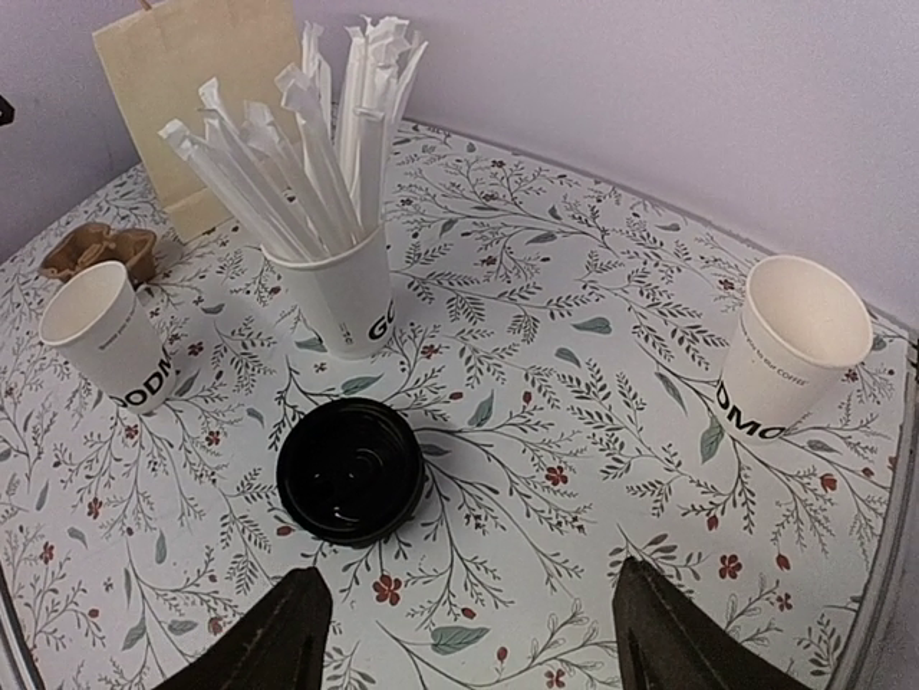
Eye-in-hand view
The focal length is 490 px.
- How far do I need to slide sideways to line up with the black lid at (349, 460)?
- The off-center distance of the black lid at (349, 460) from the gripper centerline is 7.0 cm to the left.
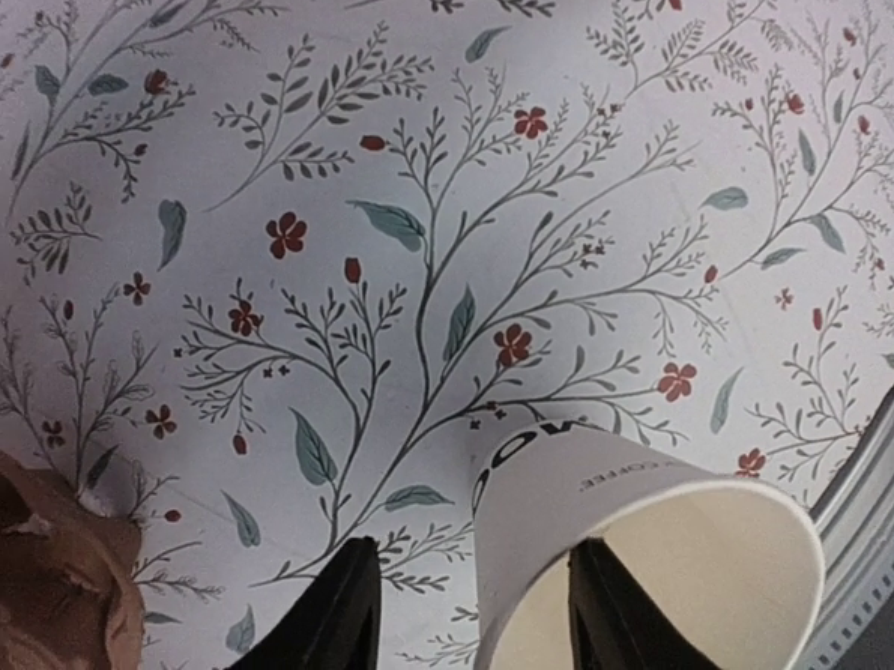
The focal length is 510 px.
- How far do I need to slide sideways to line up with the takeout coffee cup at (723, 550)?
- The off-center distance of the takeout coffee cup at (723, 550) from the gripper centerline is 7.2 cm to the right.
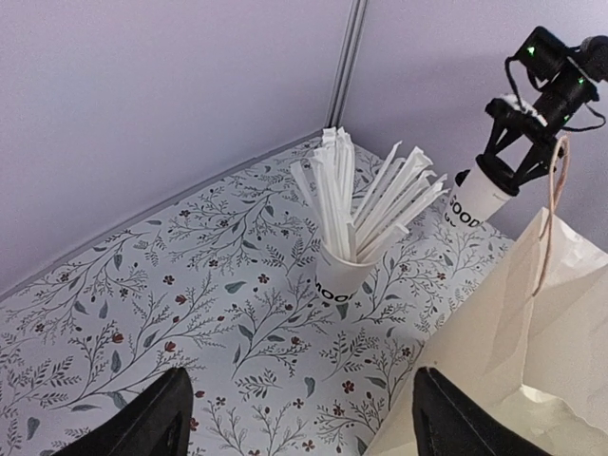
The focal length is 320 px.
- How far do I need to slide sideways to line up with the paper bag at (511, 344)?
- The off-center distance of the paper bag at (511, 344) from the gripper centerline is 13.4 cm to the right.
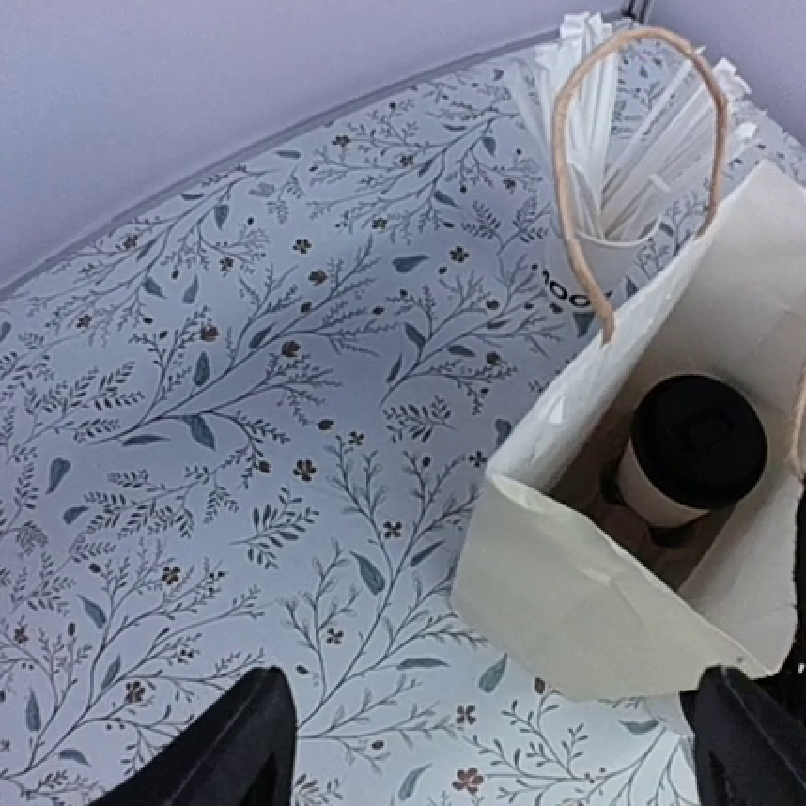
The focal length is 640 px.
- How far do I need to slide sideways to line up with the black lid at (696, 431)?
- The off-center distance of the black lid at (696, 431) from the gripper centerline is 12.0 cm to the right.
